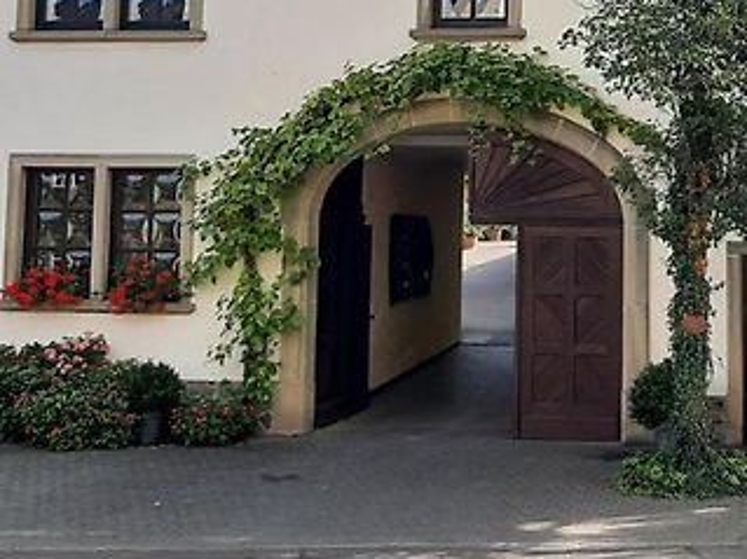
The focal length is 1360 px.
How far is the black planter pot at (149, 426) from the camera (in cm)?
1391.4
